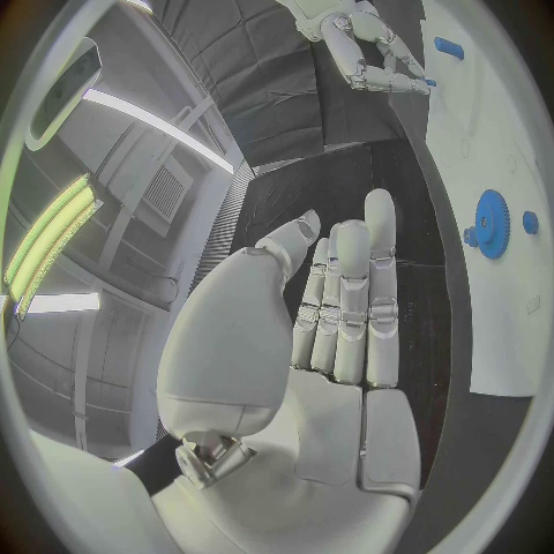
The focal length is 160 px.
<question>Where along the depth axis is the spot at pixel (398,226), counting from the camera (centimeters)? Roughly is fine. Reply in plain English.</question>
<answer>Along the camera's viewing axis, the spot at pixel (398,226) is 61 cm out.</answer>
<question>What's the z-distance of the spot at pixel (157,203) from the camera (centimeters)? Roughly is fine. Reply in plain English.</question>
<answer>The spot at pixel (157,203) appears at a camera distance of 126 cm.</answer>
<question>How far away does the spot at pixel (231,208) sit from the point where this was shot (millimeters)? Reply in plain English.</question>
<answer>Measured from the camera, the spot at pixel (231,208) is 1288 mm away.</answer>
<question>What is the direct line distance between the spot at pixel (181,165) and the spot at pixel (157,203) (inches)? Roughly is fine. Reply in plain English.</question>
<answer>The spot at pixel (157,203) lies at a distance from the spot at pixel (181,165) of about 19 in.</answer>
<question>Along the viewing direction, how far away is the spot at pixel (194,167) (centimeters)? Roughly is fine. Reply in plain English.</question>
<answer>The camera is separated from the spot at pixel (194,167) by 162 cm.</answer>
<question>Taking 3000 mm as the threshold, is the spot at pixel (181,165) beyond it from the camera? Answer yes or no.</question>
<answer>no</answer>
